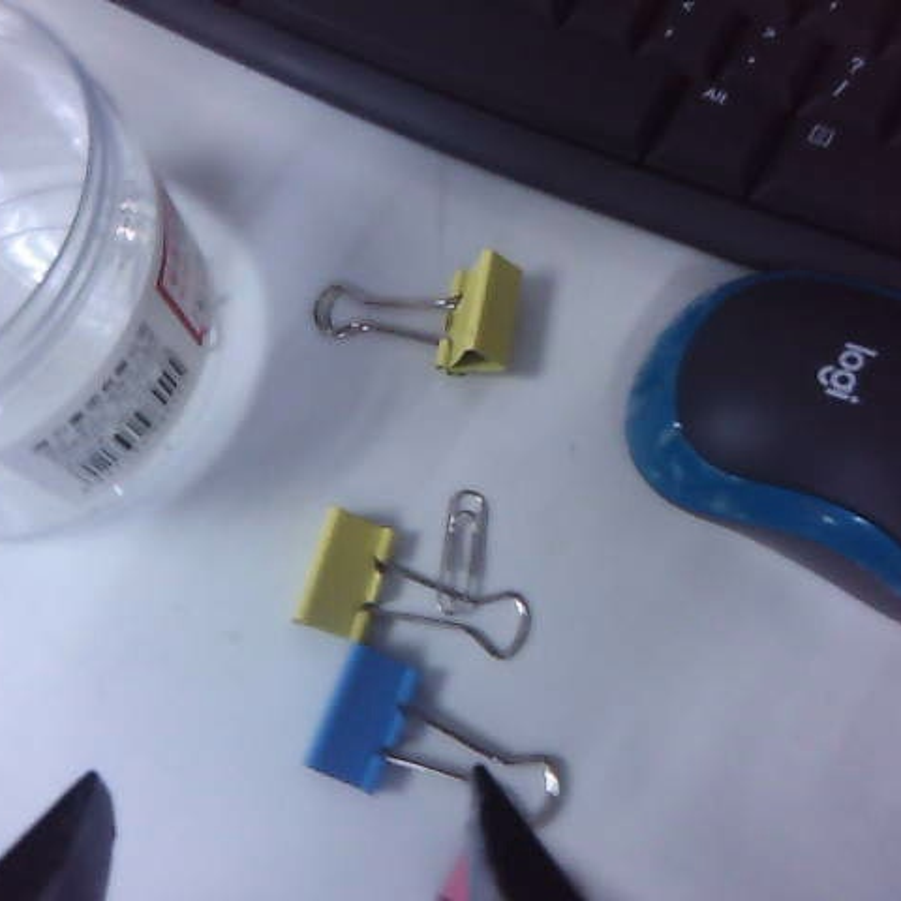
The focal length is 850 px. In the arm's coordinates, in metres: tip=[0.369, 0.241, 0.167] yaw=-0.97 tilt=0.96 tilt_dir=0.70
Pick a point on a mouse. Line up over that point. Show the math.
Mouse: at (815, 451)
Going straight down, the gripper lands at: (387, 797)
Gap right in the image ≈ 0.078 m
Gap up in the image ≈ 0.056 m
Image right, in the arm's axes = (cos(yaw), sin(yaw)) = (cos(-0.97), sin(-0.97)) = (0.565, -0.825)
Image up, in the arm's axes = (-sin(yaw), cos(yaw)) = (0.825, 0.565)
Move = gap right × image right + gap up × image up = 0.078 × (0.565, -0.825) + 0.056 × (0.825, 0.565) = (0.090, -0.033) m
Goal = tip + move = (0.369, 0.241) + (0.090, -0.033) = (0.459, 0.208) m
Length of the move = √(0.090² + (-0.033)²) = 0.096 m
Lined up before the move (within 0.02 m)? 0.096 ≥ 0.02, so no
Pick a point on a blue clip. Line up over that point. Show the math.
Blue clip: at (366, 716)
Going straight down, the gripper lands at: (387, 797)
Gap right in the image ≈ -0.003 m
Gap up in the image ≈ 0.014 m
Image right, in the arm's axes = (cos(yaw), sin(yaw)) = (cos(-0.97), sin(-0.97)) = (0.565, -0.825)
Image up, in the arm's axes = (-sin(yaw), cos(yaw)) = (0.825, 0.565)
Move = gap right × image right + gap up × image up = -0.003 × (0.565, -0.825) + 0.014 × (0.825, 0.565) = (0.010, 0.010) m
Goal = tip + move = (0.369, 0.241) + (0.010, 0.010) = (0.379, 0.251) m
Length of the move = √(0.010² + 0.010²) = 0.014 m
Lined up before the move (within 0.02 m)? 0.014 < 0.02, so yes
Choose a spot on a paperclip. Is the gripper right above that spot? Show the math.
Paperclip: at (466, 545)
Going straight down, the gripper lands at: (387, 797)
Gap right in the image ≈ 0.017 m
Gap up in the image ≈ 0.050 m
Image right, in the arm's axes = (cos(yaw), sin(yaw)) = (cos(-0.97), sin(-0.97)) = (0.565, -0.825)
Image up, in the arm's axes = (-sin(yaw), cos(yaw)) = (0.825, 0.565)
Move = gap right × image right + gap up × image up = 0.017 × (0.565, -0.825) + 0.050 × (0.825, 0.565) = (0.051, 0.014) m
Goal = tip + move = (0.369, 0.241) + (0.051, 0.014) = (0.420, 0.255) m
Length of the move = √(0.051² + 0.014²) = 0.053 m
Lined up (within 0.02 m)? 0.053 ≥ 0.02, so no
